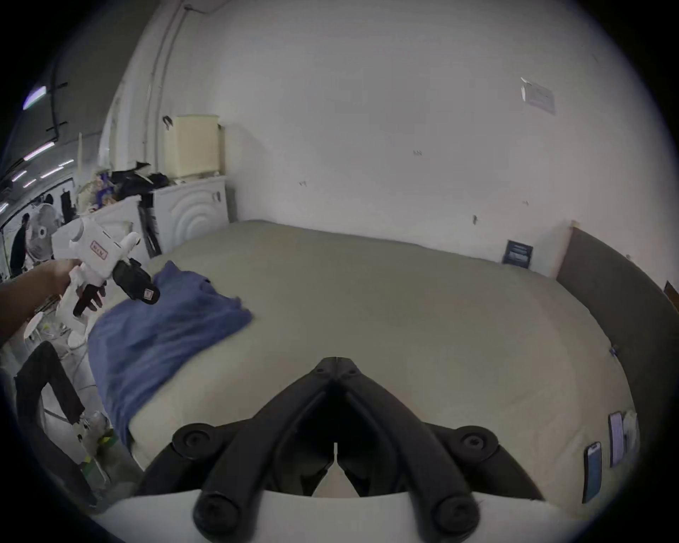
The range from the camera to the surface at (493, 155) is 66.6 centimetres.
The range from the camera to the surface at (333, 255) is 80.3 centimetres.
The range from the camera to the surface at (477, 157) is 70.8 centimetres.
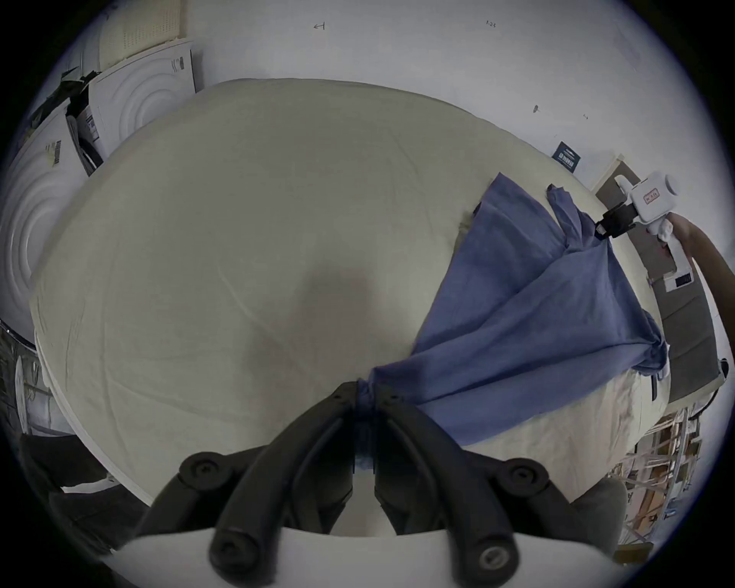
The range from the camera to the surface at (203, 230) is 15.9 centimetres.
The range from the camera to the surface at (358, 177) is 22.0 centimetres.
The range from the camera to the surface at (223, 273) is 14.5 centimetres.
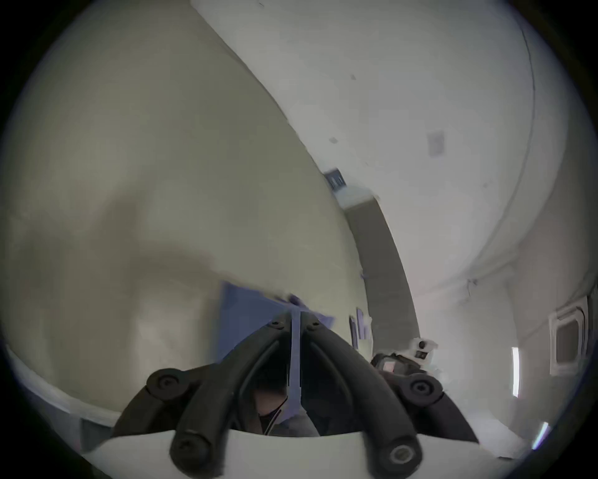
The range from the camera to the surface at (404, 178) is 126.2 centimetres.
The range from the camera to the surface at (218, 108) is 29.7 centimetres.
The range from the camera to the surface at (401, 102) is 76.4 centimetres.
